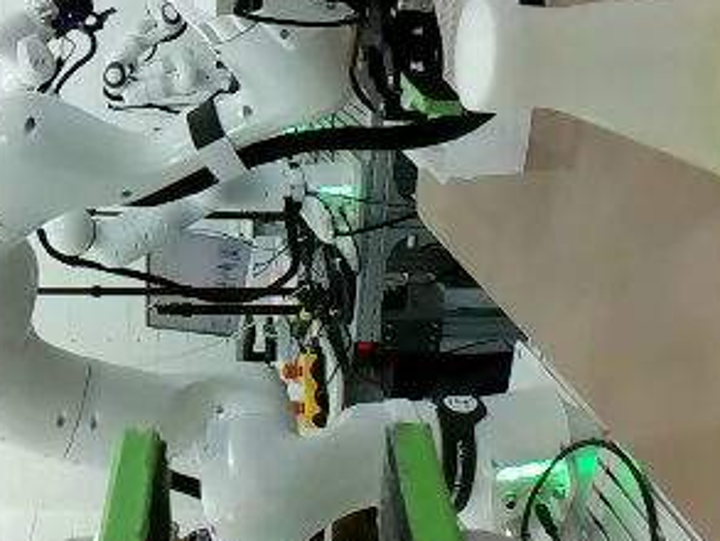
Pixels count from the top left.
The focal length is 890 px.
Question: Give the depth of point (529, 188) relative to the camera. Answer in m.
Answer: around 0.742 metres

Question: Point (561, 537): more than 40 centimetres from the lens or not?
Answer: yes

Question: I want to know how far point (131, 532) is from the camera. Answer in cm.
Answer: around 11.5 centimetres

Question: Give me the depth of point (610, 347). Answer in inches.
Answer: around 23.8 inches

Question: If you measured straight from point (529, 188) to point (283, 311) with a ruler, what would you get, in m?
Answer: around 1.860 metres

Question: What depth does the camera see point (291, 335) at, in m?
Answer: around 2.581 metres

